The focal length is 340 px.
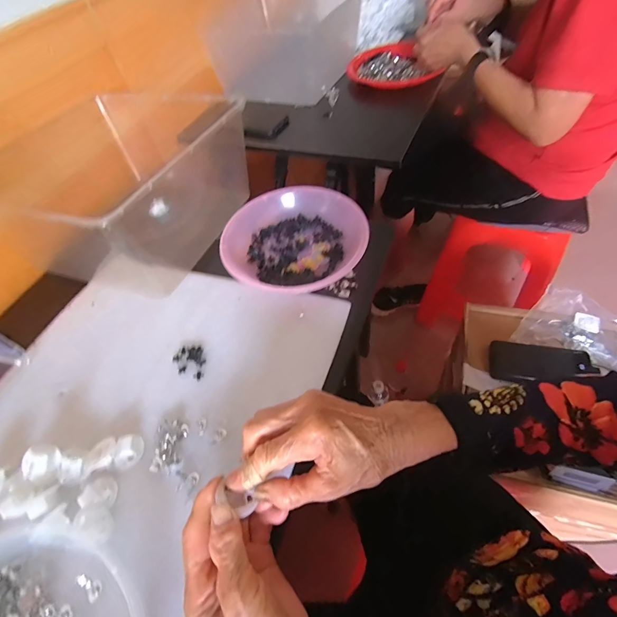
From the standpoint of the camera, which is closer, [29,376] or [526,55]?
[29,376]

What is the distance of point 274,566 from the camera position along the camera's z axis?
0.26 metres

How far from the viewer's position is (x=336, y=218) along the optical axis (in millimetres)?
488

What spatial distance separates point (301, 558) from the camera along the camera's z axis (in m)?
0.61

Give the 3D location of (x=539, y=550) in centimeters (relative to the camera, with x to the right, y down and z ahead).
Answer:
(23.3, 24.5, 34.8)

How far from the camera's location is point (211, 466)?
1.043ft

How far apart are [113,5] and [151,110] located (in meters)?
0.16

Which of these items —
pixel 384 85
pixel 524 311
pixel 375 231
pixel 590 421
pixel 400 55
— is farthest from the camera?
pixel 375 231

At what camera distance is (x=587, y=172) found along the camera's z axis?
0.68 metres

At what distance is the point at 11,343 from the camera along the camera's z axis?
40.0cm

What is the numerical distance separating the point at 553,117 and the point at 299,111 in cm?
48.8

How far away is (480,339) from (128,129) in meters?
0.77

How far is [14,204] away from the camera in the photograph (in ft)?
1.61

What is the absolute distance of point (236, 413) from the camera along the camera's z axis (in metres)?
0.35

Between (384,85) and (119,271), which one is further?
(384,85)

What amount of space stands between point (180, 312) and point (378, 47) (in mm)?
853

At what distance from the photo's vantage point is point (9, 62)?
462 millimetres

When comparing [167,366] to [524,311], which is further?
[524,311]

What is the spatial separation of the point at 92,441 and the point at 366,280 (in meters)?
1.01

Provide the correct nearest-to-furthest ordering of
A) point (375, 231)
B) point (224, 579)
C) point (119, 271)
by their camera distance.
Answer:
point (224, 579), point (119, 271), point (375, 231)

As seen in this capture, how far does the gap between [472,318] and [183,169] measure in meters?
0.60

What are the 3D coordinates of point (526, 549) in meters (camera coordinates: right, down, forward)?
(0.227, 0.250, 0.357)

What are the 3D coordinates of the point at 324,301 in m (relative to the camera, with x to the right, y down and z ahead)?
(0.019, -0.009, 0.415)
